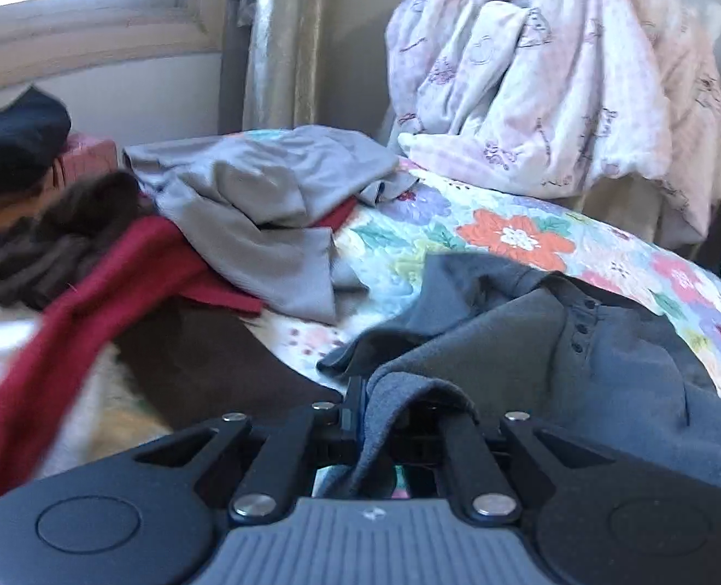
Query: Checking: how far is the surface at (551, 151) from my camera right now? Tell me briefly.
Result: Around 69.5 cm.
Query: What depth does the camera see the surface at (192, 149) at? Tell me briefly.
Result: Depth: 47.8 cm.
Query: Estimate depth: the surface at (53, 431). Tell me briefly.
Result: It's roughly 18.5 cm from the lens.
Query: Work out how far the surface at (591, 64) is from the surface at (551, 151). Tell me briefly.
Result: 22.5 cm or so.
Query: Say which is more distant from the camera: the surface at (591, 64) or the surface at (467, 41). Tell me briefly.
Result: That would be the surface at (467, 41).
Query: I'd like the distance from the camera to the surface at (589, 36). Tell me briefly.
Result: It's 62.1 cm away.
